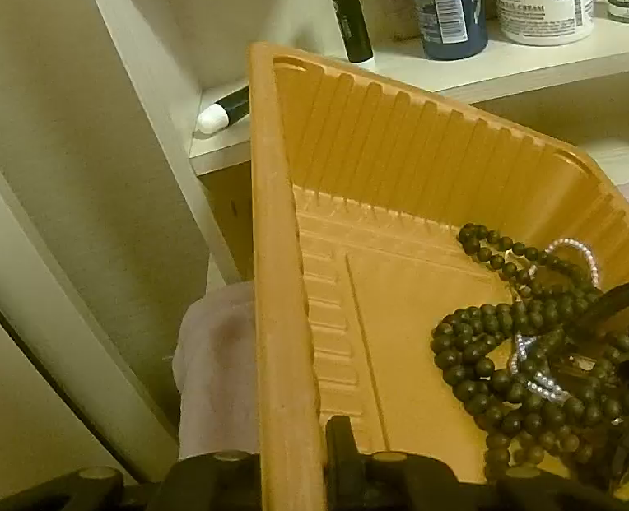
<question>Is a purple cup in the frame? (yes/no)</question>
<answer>no</answer>
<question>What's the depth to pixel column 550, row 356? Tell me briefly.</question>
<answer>Maybe 9.5 in.</answer>
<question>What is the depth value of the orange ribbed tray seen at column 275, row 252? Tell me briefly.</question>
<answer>Estimated at 6.1 in.</answer>
